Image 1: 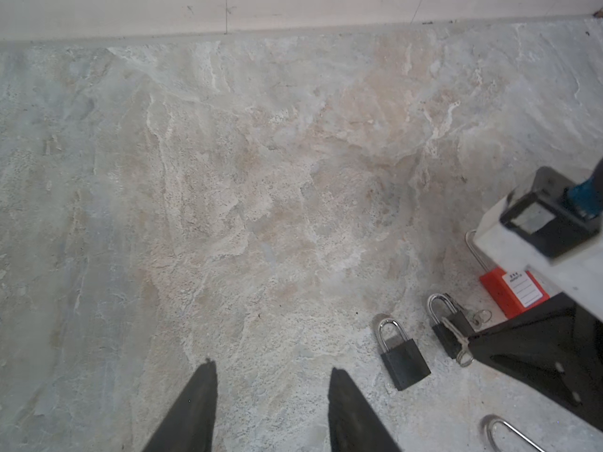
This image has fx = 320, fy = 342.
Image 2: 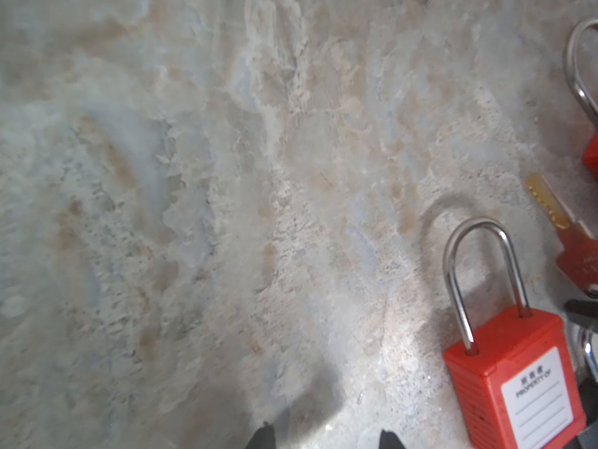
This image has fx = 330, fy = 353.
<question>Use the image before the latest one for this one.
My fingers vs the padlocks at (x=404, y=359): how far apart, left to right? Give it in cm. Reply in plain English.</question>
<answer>For the padlocks at (x=404, y=359): 11.6 cm right.</answer>
